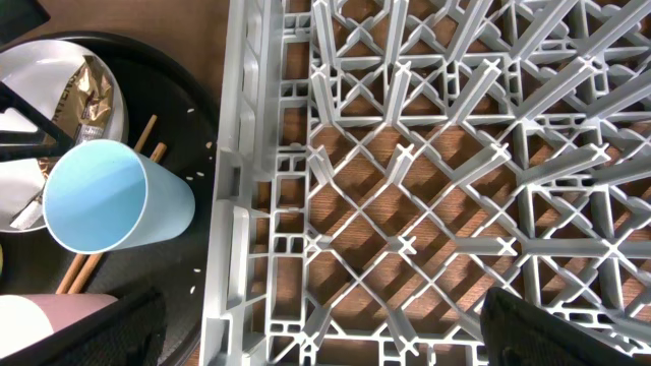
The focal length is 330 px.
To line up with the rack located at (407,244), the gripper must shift right.
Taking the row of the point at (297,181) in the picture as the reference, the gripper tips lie below it.
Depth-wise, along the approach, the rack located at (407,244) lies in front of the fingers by 12.8 cm.
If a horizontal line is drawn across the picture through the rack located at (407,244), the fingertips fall below it.
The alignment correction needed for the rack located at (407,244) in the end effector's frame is 6.1 cm to the right and 7.0 cm down.
